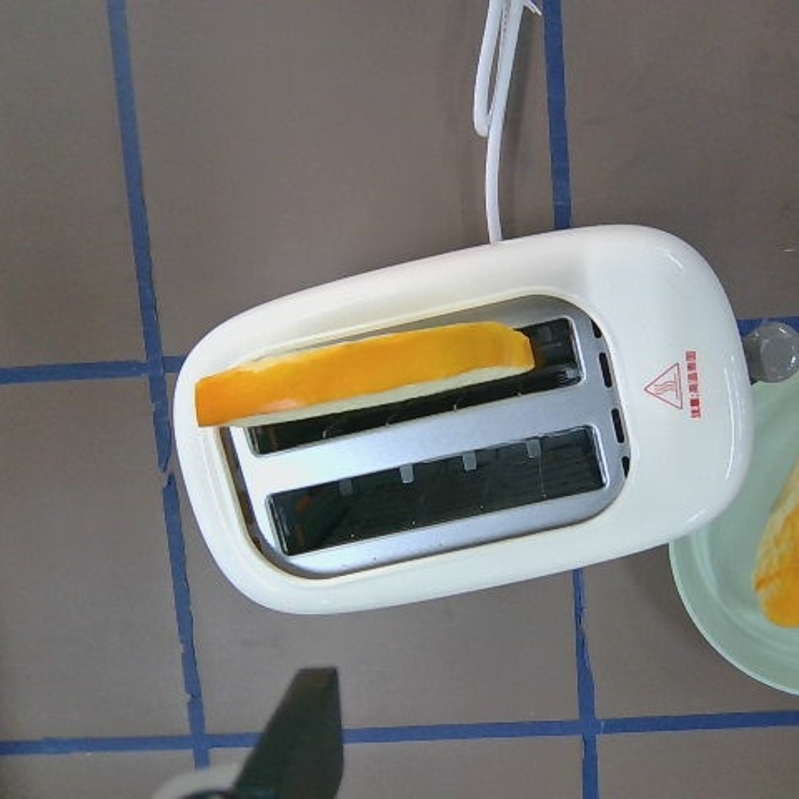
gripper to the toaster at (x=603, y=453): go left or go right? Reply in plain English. The toaster lies to the gripper's right.
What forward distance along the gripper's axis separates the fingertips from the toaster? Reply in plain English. Along the tool axis, the toaster sits beyond the tool tip by 13.8 centimeters.
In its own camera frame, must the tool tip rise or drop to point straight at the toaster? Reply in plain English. In the camera picture, the vertical way to aim at the toaster is up.
